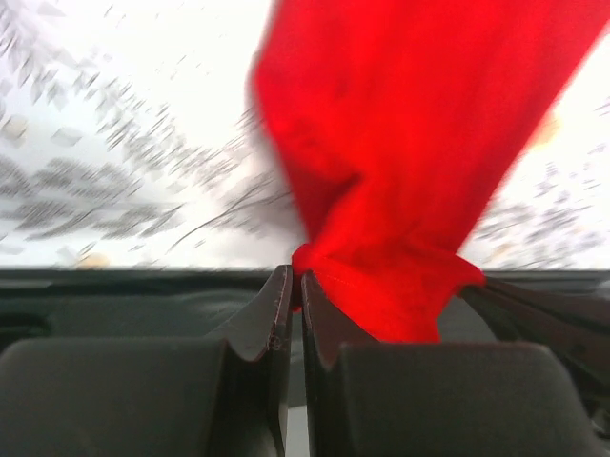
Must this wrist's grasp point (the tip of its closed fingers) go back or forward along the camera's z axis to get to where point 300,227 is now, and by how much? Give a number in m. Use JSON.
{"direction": "forward", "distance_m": 0.064}

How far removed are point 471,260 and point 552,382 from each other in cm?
29.2

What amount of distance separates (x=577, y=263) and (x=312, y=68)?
0.364 m

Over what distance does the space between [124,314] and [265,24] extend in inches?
6.25

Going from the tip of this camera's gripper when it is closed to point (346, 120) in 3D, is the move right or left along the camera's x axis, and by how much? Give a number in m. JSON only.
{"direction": "right", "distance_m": 0.026}

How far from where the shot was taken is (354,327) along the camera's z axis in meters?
0.085

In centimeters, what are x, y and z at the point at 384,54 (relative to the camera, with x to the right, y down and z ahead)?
(4.1, -8.4, 17.6)

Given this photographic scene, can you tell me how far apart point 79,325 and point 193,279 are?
0.201 feet

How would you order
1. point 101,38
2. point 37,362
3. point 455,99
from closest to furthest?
point 37,362
point 101,38
point 455,99

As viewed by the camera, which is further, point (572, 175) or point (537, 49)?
point (572, 175)

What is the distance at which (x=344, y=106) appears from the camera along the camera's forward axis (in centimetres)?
18.1

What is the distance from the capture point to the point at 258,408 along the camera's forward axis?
0.067m

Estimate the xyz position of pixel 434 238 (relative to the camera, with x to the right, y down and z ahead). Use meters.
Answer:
(0.089, 0.004, 0.244)

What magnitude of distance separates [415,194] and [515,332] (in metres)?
0.104

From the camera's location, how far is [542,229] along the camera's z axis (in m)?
0.317

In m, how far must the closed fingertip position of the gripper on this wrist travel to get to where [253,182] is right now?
0.061

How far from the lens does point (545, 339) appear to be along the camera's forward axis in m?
0.199

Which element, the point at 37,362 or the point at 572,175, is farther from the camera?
the point at 572,175

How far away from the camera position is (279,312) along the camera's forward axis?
0.102m

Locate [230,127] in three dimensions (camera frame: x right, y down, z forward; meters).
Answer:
(-0.030, -0.047, 0.168)

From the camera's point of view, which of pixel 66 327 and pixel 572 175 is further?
pixel 572 175

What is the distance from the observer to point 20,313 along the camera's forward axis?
0.177 metres

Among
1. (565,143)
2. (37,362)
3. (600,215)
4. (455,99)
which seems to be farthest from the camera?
(600,215)

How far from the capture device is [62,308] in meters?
0.183

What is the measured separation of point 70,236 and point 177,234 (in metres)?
0.047

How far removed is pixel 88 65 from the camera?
13.6 centimetres

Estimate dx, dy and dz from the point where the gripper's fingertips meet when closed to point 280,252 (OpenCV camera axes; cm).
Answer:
(-0.8, -0.6, 6.8)
